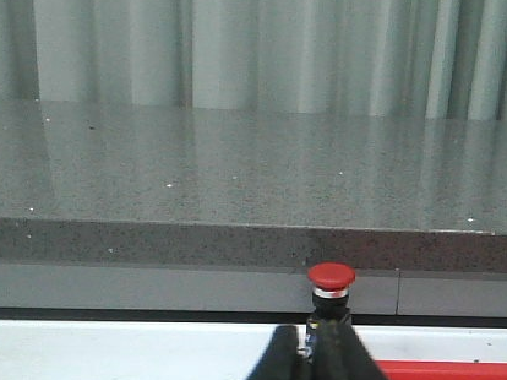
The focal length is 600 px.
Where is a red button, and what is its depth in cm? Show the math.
Pixel: (328, 275)
Edges: (309, 276), (355, 276)
Size in the image = 355 - 309 = 46 px
True size ≈ 3.7 cm
Depth = focal length · true size / size in the image = 600 · 3.7 / 46 = 48.3 cm
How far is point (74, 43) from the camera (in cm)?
106.3
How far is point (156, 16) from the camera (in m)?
1.060
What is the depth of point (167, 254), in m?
0.529
